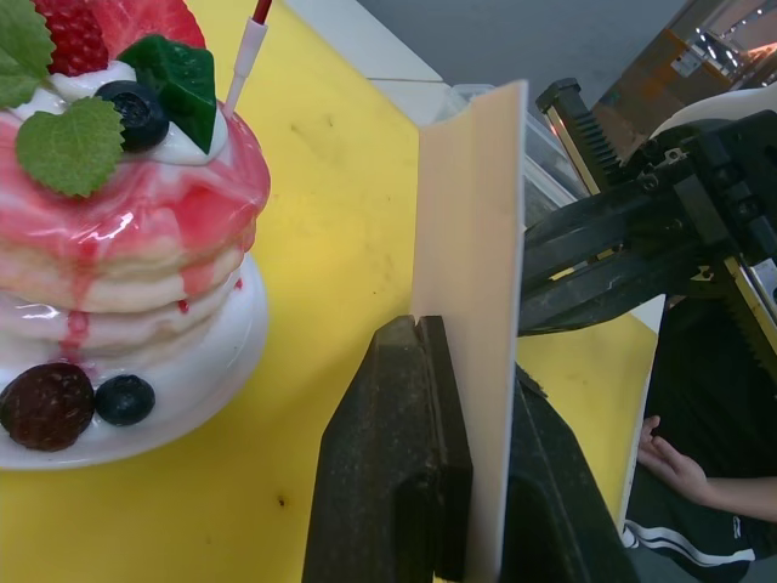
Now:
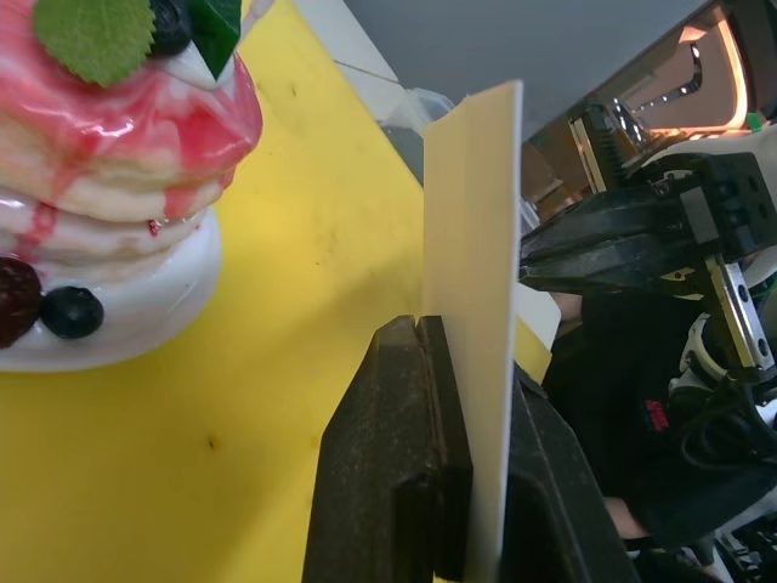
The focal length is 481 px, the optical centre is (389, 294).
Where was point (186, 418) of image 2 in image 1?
[251, 481]
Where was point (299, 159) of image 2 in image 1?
[342, 190]
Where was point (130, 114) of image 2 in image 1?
[123, 213]
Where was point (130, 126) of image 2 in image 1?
[124, 225]
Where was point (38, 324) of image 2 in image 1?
[95, 419]
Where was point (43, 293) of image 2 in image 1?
[95, 388]
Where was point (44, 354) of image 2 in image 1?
[107, 443]
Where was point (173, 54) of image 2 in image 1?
[155, 142]
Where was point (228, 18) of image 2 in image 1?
[200, 93]
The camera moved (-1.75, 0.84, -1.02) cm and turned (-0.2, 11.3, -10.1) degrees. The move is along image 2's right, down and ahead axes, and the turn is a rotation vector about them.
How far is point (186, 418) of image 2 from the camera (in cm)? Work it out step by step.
Same point in image 1: (251, 481)
Lens distortion: small
With the camera's turn undone = (251, 481) rotated by (0.2, -11.3, 10.1) degrees = (107, 457)
Parallax in x = 107 − 186 = -79 px
Pixels from centre = 107 − 389 = -282 px
Depth = (focal length × move right − pixels from centre × move ahead) / parallax = (481 × (-1.75) − (-282) × (-1.02)) / (-79) = (-841.75 − 287.64) / (-79) = -1129.39 / (-79) = 14.3 cm
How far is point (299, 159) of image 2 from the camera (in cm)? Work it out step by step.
Same point in image 1: (342, 190)
Lens distortion: small
With the camera's turn undone = (342, 190) rotated by (0.2, -11.3, 10.1) degrees = (264, 169)
Parallax in x = 264 − 299 = -35 px
Pixels from centre = 264 − 389 = -125 px
Depth = (focal length × move right − pixels from centre × move ahead) / parallax = (481 × (-1.75) − (-125) × (-1.02)) / (-35) = (-841.75 − 127.5) / (-35) = -969.25 / (-35) = 27.7 cm
